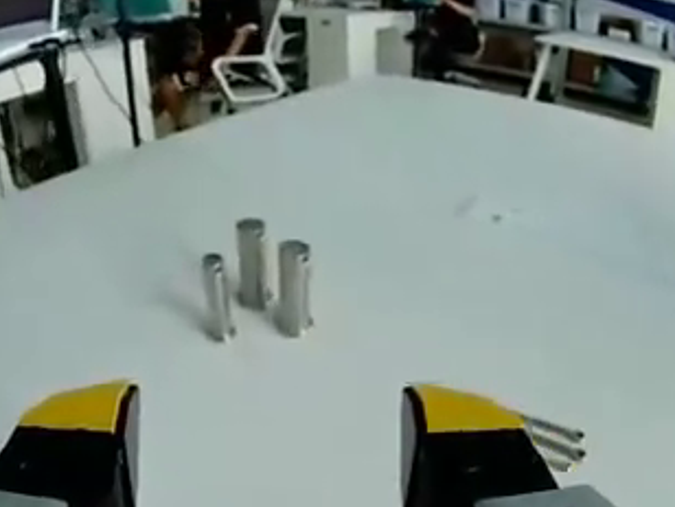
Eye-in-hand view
As the crow flies, the surface at (430, 284) to the cotter pins seen at (546, 433) is 16 centimetres.
Between the cotter pins seen at (546, 433) and the surface at (448, 426), the object deeper in the scene is the cotter pins seen at (546, 433).
The actual distance between the surface at (218, 233) and the surface at (165, 319) is close to 13 centimetres.
Along the camera's viewing axis, the surface at (95, 352) is 28 centimetres out.
The distance from the camera to the surface at (435, 25) comes out to 373 centimetres.
Of the pair the surface at (518, 20) and the surface at (218, 233), the one farther out is the surface at (518, 20).
